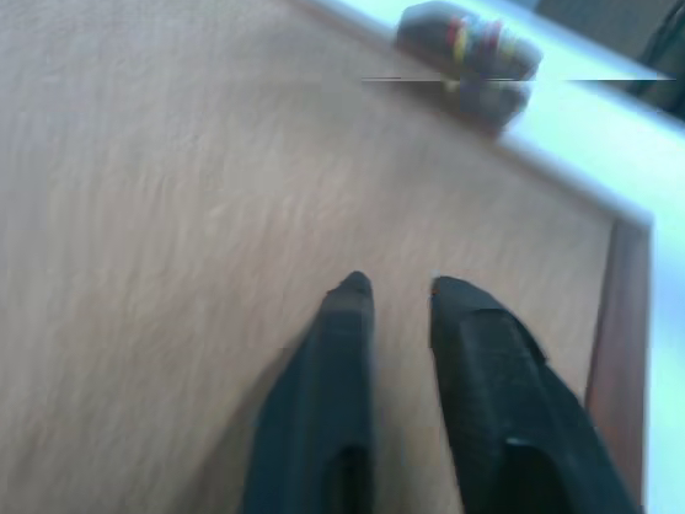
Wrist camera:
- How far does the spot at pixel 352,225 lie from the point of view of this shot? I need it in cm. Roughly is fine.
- about 15 centimeters
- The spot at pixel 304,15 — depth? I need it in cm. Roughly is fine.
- about 28 centimeters
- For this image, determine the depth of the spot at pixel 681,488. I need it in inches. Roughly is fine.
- about 5 inches
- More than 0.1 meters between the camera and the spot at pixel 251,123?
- yes
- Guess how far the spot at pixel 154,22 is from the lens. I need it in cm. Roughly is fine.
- about 21 centimeters
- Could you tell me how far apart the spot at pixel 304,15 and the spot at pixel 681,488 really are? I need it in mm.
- about 283 millimeters
